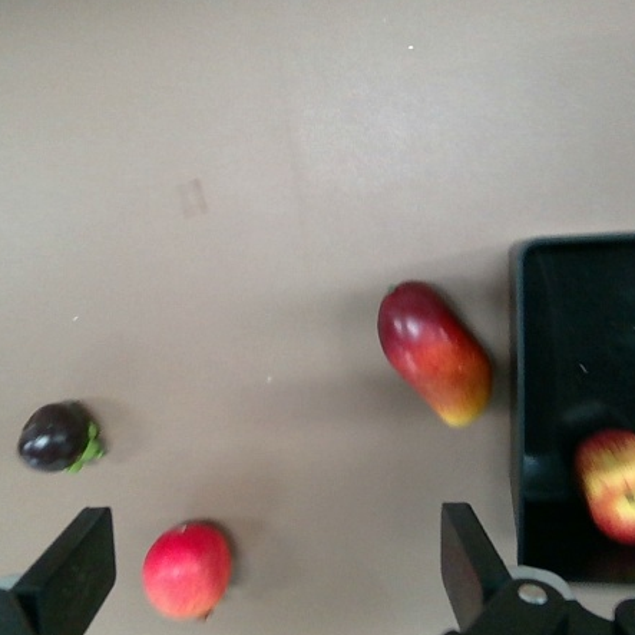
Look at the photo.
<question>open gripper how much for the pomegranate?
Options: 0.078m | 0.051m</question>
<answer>0.078m</answer>
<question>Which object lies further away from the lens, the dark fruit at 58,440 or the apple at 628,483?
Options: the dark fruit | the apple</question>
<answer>the dark fruit</answer>
